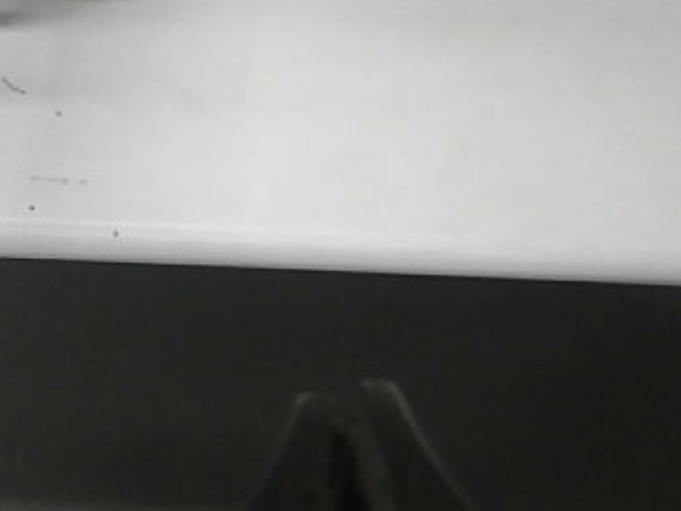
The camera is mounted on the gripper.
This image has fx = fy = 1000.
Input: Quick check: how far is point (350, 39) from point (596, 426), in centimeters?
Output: Straight line: 73.1 cm.
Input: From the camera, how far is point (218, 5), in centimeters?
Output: 38.0 cm from the camera.
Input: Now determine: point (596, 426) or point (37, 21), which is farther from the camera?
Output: Point (596, 426) is the farther one.
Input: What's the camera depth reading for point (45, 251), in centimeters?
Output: Maybe 35.7 cm.
